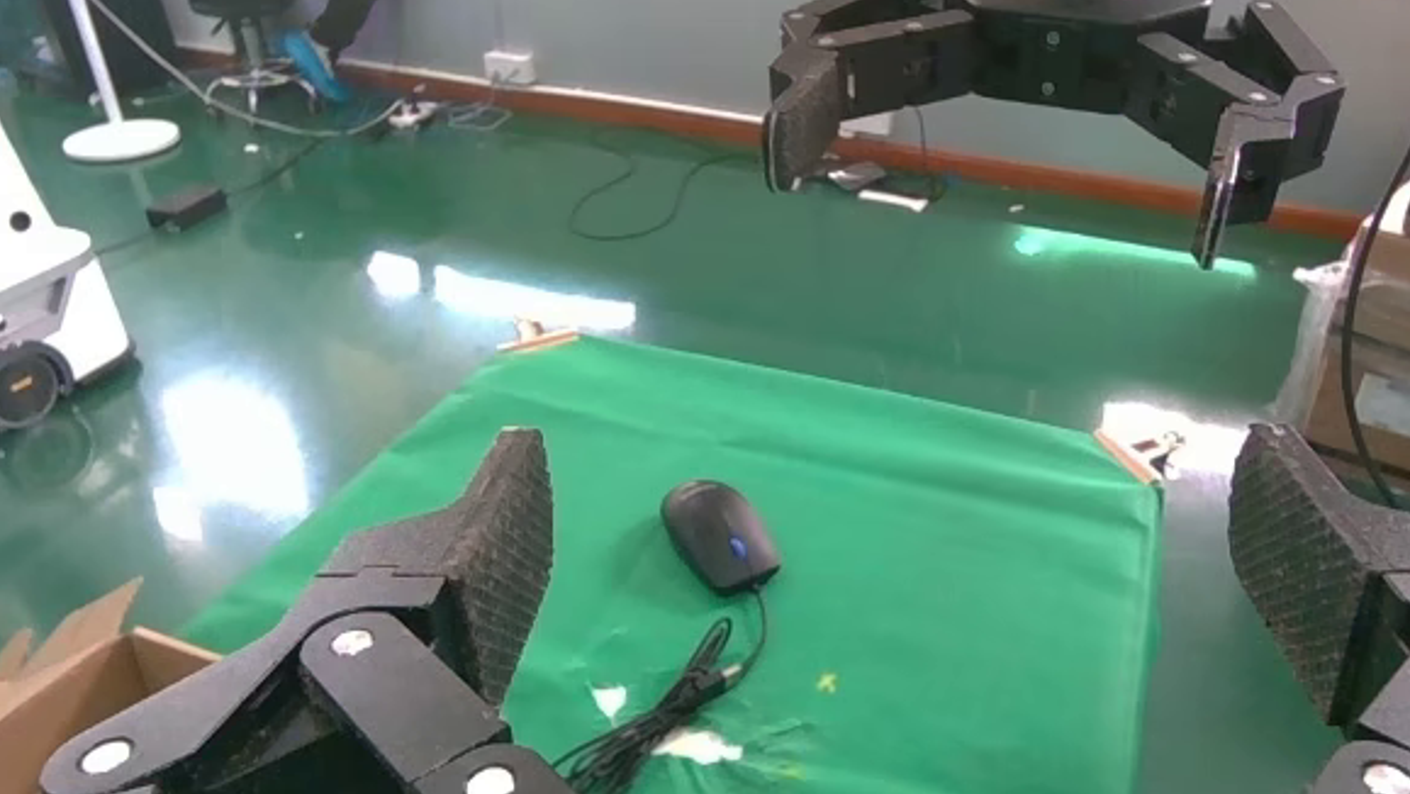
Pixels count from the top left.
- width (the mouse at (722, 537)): 5.9 cm
